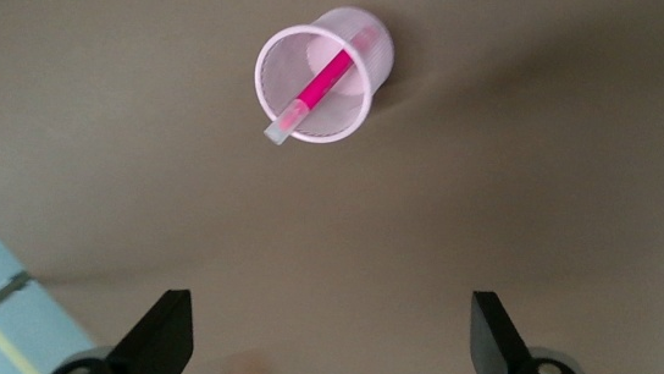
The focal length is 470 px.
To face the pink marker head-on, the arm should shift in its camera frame up.
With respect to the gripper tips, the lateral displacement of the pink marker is 2.2 centimeters left.
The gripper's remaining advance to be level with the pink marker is 18.8 centimeters.
